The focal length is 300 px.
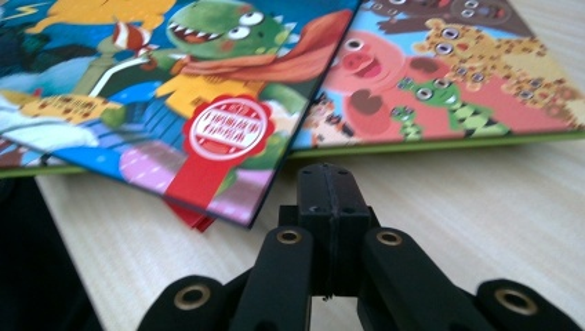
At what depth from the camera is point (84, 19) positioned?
0.172m

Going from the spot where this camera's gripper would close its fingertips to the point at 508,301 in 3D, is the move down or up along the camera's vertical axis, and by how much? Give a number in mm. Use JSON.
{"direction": "down", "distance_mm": 18}

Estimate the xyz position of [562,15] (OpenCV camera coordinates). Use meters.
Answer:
(0.180, -0.099, 0.199)

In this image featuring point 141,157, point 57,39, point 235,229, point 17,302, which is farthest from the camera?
point 17,302

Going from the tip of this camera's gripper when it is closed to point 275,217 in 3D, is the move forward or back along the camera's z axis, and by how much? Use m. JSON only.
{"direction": "forward", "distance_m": 0.029}

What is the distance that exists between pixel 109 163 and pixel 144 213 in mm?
42

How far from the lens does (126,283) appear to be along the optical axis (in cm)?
13.2

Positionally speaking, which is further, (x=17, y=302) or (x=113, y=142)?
(x=17, y=302)

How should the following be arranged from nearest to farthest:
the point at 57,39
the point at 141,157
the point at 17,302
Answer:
the point at 141,157 → the point at 57,39 → the point at 17,302

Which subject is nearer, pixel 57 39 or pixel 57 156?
pixel 57 156

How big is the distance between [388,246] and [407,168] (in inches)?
3.71

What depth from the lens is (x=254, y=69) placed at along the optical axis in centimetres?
13.8

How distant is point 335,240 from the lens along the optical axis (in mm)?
72

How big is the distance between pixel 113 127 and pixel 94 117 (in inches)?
0.49

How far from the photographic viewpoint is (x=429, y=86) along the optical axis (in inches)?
5.32

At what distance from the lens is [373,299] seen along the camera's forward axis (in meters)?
0.067

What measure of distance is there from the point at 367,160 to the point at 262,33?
0.084 metres

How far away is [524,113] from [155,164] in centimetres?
15.0

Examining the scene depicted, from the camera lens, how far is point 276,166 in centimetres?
11.0

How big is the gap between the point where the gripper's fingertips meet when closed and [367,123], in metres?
0.036

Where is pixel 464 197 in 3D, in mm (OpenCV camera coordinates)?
(80, 15, 139)

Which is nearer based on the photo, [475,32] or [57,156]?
[57,156]

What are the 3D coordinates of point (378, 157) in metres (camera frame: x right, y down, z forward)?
(0.045, -0.004, 0.155)

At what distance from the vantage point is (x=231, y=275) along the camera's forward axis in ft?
0.423

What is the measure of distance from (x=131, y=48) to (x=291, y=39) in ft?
0.271

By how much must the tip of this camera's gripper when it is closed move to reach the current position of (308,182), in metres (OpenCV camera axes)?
(-0.004, -0.002, -0.025)

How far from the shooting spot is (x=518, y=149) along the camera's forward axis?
5.89 inches
